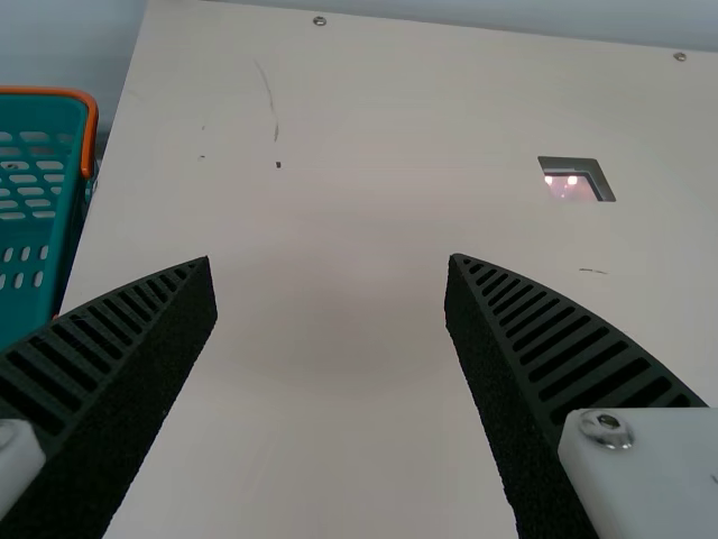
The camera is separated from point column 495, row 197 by 0.363 metres.
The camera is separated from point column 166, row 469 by 0.225 metres.
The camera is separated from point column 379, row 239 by 0.321 metres.
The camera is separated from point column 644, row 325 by 0.318 metres.
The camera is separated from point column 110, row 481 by 0.082 metres.
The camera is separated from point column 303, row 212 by 0.324 metres.
